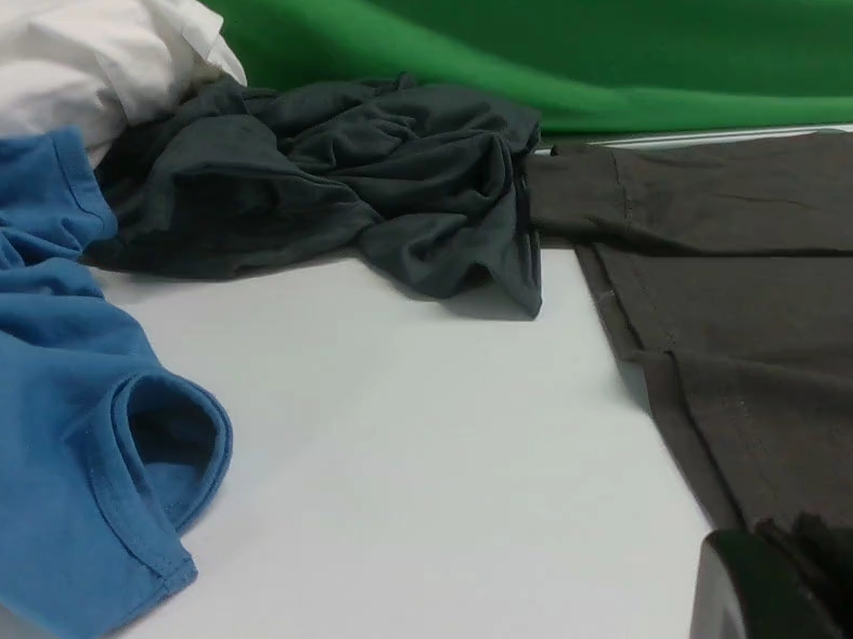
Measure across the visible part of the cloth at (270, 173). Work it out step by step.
Physical span: about 22.8 cm
Edges: (108, 156), (526, 202)
Span in pixels = sqrt((526 - 108)^2 + (202 - 156)^2) = 421 px
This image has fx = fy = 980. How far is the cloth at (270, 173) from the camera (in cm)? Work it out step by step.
Depth = focal length * physical span / span in pixels = 980 * 22.8 / 421 = 53.1 cm
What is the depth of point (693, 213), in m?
0.54
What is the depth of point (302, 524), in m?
0.35
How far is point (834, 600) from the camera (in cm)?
9.8
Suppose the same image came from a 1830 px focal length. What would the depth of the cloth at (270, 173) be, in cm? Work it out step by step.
Depth = focal length * physical span / span in pixels = 1830 * 22.8 / 421 = 99.1 cm
